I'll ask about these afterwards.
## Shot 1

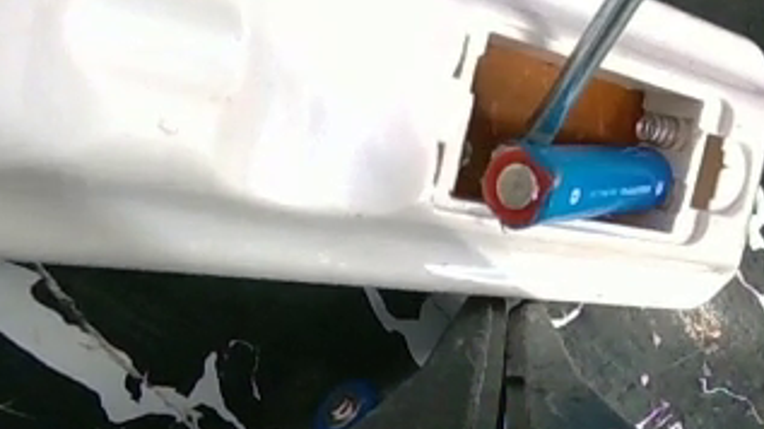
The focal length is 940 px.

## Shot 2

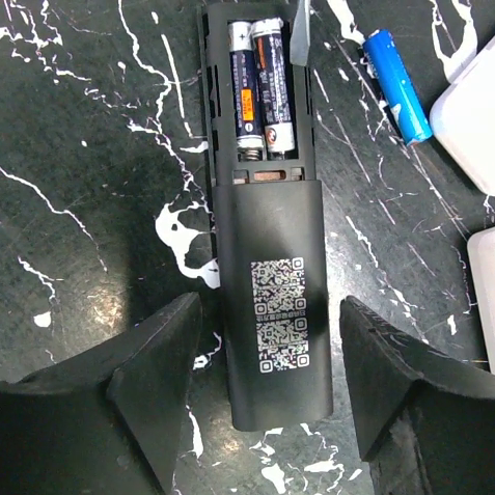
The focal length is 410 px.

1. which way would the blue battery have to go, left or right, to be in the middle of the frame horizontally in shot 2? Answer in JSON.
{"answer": "left"}
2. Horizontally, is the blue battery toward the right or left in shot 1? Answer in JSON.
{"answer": "right"}
